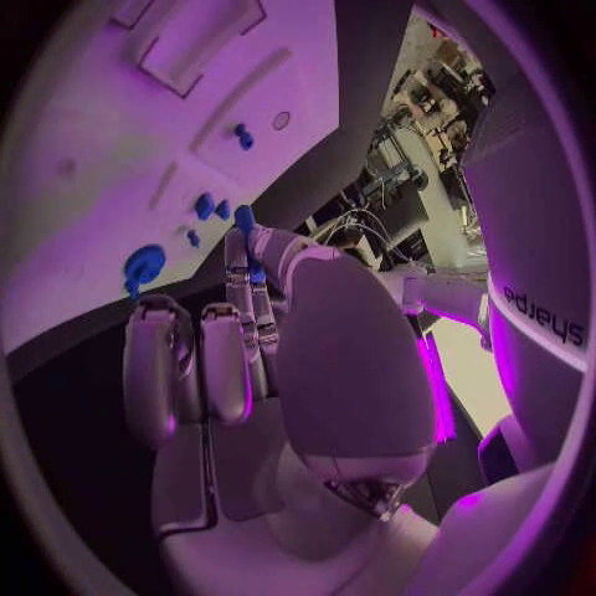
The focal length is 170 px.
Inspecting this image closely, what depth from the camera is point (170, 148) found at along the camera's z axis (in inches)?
3.84

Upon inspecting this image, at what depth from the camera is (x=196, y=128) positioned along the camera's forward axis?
100 mm

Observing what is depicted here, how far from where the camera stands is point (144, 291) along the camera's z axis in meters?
0.226

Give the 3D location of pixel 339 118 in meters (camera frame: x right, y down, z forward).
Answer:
(0.071, -0.226, 0.202)

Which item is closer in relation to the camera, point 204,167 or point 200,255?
point 204,167

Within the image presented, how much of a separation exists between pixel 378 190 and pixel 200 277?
4.636ft

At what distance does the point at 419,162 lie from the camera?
1977mm

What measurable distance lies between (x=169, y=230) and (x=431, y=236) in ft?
10.977

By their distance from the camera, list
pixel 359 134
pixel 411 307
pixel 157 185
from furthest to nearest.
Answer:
pixel 411 307 > pixel 359 134 > pixel 157 185

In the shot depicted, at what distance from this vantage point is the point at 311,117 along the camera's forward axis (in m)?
0.169

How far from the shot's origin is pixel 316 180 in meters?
0.371

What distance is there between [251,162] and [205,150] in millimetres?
70

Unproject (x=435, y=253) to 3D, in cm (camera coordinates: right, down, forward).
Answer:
(246.0, -60.3, 229.0)

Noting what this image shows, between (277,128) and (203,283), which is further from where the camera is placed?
(203,283)

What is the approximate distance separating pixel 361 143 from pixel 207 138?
0.360m

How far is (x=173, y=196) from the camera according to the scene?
141 millimetres

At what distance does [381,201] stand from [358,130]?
1.203 meters

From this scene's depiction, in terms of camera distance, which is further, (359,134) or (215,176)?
(359,134)

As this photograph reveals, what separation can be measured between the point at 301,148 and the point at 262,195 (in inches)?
3.90

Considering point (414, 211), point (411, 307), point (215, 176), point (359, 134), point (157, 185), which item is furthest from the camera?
point (414, 211)

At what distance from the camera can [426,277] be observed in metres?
0.365

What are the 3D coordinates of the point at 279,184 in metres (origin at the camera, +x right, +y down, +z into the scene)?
(-0.027, -0.169, 0.287)

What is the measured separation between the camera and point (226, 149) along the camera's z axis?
140 millimetres
